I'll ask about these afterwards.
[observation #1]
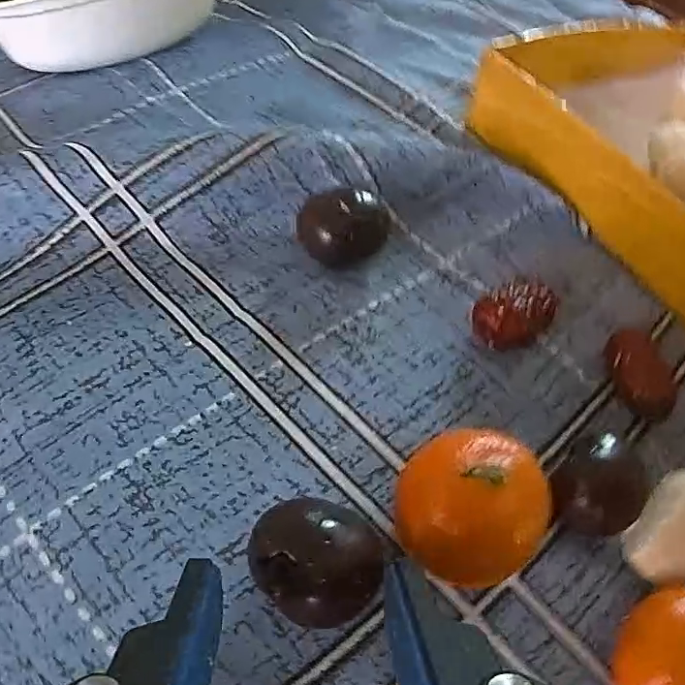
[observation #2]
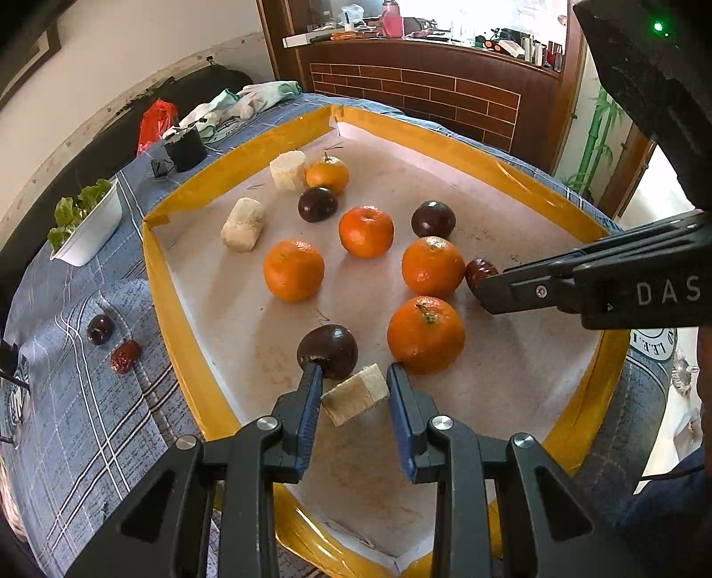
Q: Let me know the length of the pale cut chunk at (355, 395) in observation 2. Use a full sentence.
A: The estimate for the length of the pale cut chunk at (355, 395) in observation 2 is 1.1 in.
